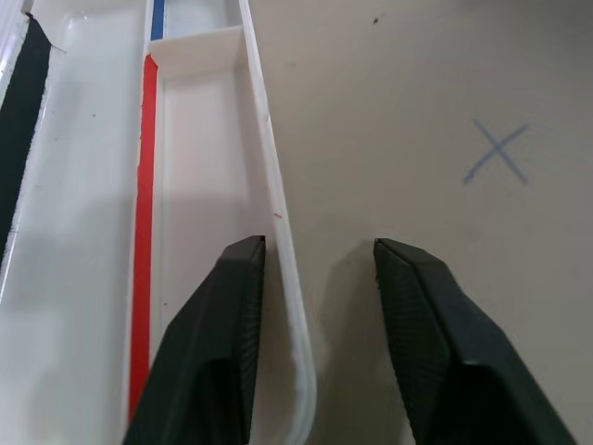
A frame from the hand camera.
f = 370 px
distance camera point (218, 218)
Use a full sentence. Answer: Point (218, 218) lies at roughly 11.5 centimeters from the camera.
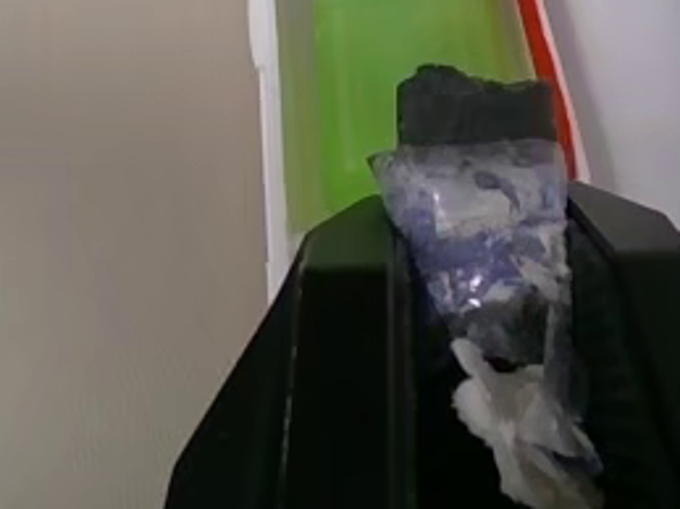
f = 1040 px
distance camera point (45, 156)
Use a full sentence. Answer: Point (45, 156) lies at roughly 16.5 centimeters from the camera.
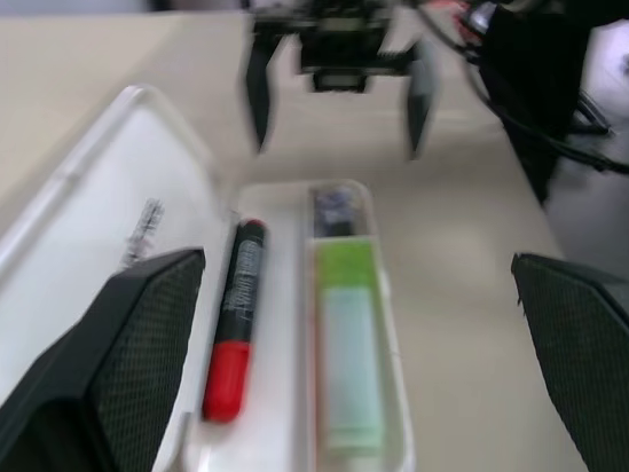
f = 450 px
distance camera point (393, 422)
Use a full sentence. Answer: Point (393, 422) lies at roughly 19.5 centimeters from the camera.
